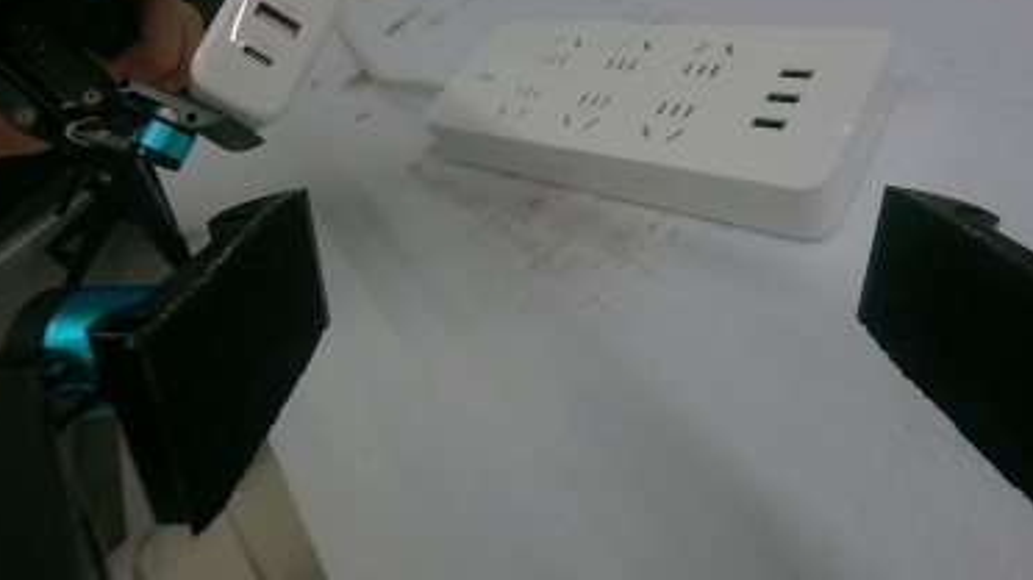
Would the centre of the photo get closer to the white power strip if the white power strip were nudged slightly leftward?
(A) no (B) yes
(B)
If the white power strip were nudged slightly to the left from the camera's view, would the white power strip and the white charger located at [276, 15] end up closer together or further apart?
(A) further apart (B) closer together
(B)
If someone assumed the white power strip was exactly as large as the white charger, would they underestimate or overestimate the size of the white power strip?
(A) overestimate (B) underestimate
(B)
